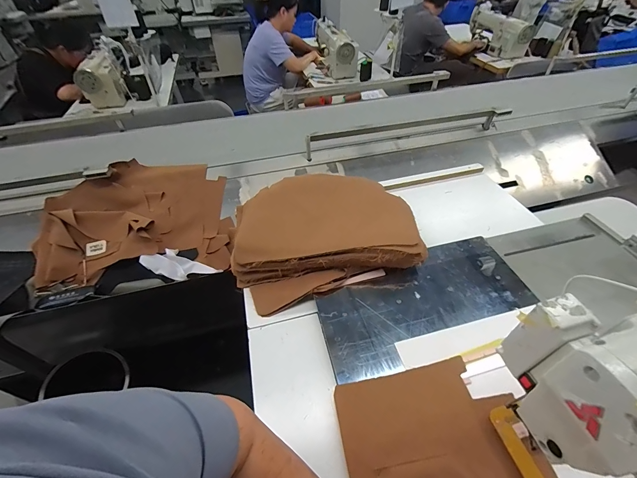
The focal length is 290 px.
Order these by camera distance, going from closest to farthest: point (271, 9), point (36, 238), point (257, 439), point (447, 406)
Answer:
point (257, 439) → point (447, 406) → point (36, 238) → point (271, 9)

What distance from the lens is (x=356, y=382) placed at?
20.23 inches

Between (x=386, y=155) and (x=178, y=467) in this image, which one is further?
(x=386, y=155)

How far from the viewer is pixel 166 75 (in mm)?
1690

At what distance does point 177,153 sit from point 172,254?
53.6 cm

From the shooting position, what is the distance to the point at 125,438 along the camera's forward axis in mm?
177

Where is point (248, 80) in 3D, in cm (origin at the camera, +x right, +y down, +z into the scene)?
(-46.0, -103.8, 191.5)

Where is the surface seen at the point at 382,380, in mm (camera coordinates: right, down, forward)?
(112, 249, 516)

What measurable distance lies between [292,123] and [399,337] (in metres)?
1.292

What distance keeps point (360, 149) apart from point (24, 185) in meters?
1.081

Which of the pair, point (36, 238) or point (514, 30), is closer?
point (36, 238)

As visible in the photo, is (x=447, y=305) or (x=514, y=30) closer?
(x=447, y=305)

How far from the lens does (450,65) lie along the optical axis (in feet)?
6.063

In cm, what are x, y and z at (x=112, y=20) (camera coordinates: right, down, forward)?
(-84.2, -89.3, 119.6)

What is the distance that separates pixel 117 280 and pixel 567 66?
2553 mm

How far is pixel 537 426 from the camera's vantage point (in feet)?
1.219

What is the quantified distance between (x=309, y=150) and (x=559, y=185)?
1.012 meters

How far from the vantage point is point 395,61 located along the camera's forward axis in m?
1.685

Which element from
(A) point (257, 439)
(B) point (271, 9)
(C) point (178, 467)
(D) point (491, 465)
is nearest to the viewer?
(C) point (178, 467)

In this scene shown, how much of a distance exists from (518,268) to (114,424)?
30.05 inches

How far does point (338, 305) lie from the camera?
620mm

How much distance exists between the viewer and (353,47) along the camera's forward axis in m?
1.650

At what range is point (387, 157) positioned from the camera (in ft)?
3.734
